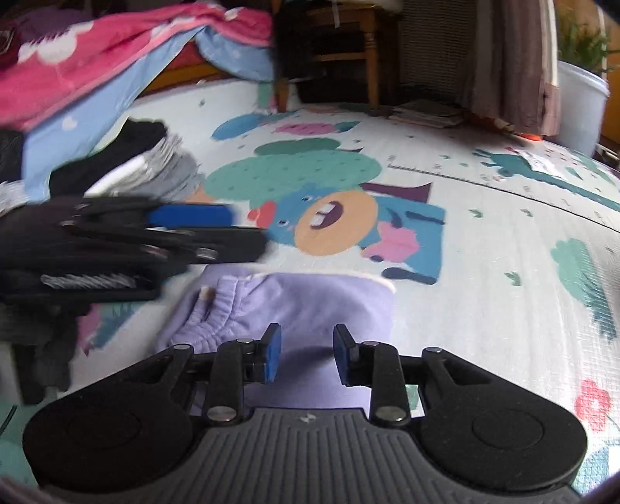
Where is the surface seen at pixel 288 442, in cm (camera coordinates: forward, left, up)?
(4.9, 0.3, -3.6)

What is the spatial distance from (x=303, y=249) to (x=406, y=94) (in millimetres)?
1094

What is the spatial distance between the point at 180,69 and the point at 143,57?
147 mm

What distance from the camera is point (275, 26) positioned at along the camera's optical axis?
0.785 meters

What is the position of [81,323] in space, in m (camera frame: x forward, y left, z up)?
(0.271, 0.273, -0.074)

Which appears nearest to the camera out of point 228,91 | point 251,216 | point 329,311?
point 329,311

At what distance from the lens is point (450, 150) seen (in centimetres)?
58.9

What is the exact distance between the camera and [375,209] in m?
0.400

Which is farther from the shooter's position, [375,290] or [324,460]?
[375,290]

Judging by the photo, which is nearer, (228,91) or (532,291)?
(532,291)

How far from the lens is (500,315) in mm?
238

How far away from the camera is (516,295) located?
25.3 cm

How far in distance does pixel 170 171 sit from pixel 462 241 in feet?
1.483

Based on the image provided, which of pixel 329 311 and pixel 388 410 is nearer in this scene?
pixel 388 410

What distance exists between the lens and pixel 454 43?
0.808 meters

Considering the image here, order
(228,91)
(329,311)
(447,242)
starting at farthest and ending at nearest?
(228,91) → (447,242) → (329,311)

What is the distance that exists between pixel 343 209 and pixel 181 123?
1.815 feet

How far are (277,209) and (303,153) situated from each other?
24.8 cm

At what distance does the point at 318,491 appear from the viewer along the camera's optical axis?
0.037 m

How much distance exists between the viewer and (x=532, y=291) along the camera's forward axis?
0.253 metres

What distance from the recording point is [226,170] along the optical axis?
576 millimetres

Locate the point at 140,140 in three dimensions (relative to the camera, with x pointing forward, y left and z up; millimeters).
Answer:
(387, 270, 201)

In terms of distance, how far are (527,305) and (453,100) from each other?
1031mm
